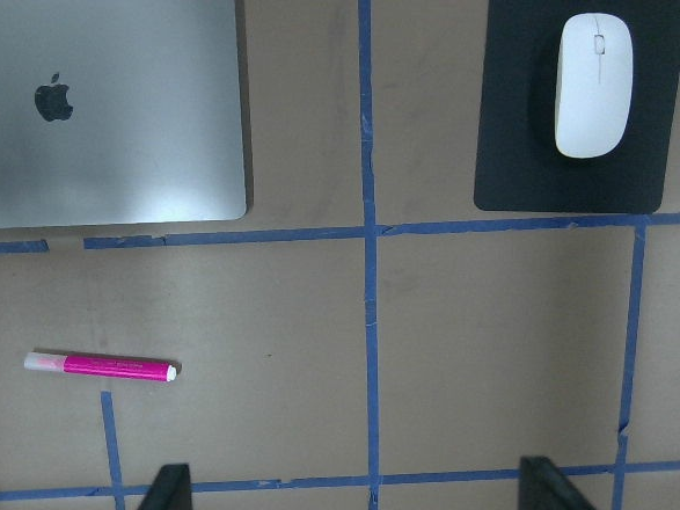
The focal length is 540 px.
In the wrist camera frame, the gripper points at the mouse by going up.
Relative to the end effector, the mouse falls on the right.
